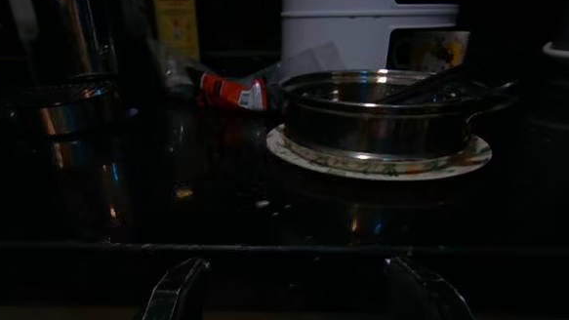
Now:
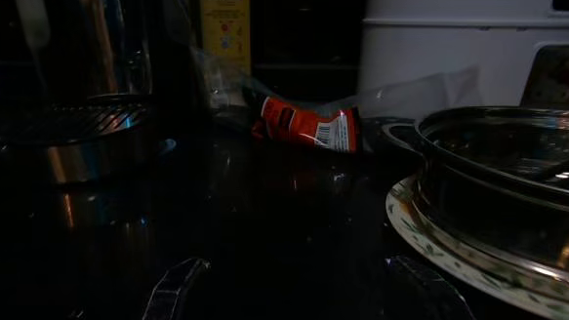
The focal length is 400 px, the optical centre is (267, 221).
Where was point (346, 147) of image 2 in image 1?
[260, 107]
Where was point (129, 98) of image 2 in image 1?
[100, 76]
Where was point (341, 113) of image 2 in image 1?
[256, 82]
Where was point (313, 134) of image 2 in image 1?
[237, 98]
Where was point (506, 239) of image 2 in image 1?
[319, 139]
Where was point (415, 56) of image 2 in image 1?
[312, 39]
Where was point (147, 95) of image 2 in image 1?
[114, 74]
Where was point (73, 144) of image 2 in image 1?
[59, 106]
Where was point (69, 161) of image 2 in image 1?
[57, 118]
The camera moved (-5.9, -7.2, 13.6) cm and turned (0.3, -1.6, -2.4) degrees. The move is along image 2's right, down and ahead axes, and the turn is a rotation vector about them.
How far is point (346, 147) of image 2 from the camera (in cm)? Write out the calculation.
Same point in image 1: (260, 107)
Lens distortion: small
With the camera's turn undone = (260, 107) rotated by (-0.3, 1.6, 2.4) degrees = (276, 109)
Shift in x = 276 - 346 = -70 px
Pixels from centre = 276 - 267 = 9 px
Depth = (focal length * move right - pixels from centre * move ahead) / shift = (400 * (-5.9) - 9 * 13.6) / (-70) = (-2360 - 122.4) / (-70) = -2482.4 / (-70) = 35.5 cm
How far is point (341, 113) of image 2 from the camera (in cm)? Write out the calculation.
Same point in image 1: (256, 82)
Lens distortion: small
With the camera's turn undone = (256, 82) rotated by (-0.3, 1.6, 2.4) degrees = (273, 84)
Shift in x = 273 - 341 = -68 px
Pixels from centre = 273 - 267 = 6 px
Depth = (focal length * move right - pixels from centre * move ahead) / shift = (400 * (-5.9) - 6 * 13.6) / (-68) = (-2360 - 81.6) / (-68) = -2441.6 / (-68) = 35.9 cm
